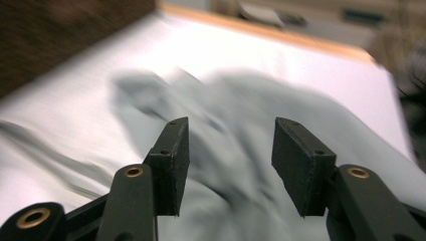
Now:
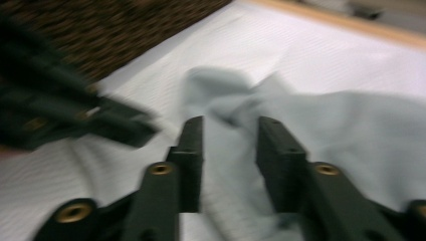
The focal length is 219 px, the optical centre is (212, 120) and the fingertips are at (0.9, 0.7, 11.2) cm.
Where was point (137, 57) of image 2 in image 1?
[59, 64]
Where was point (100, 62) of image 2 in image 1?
[23, 70]
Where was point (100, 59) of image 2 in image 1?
[23, 66]
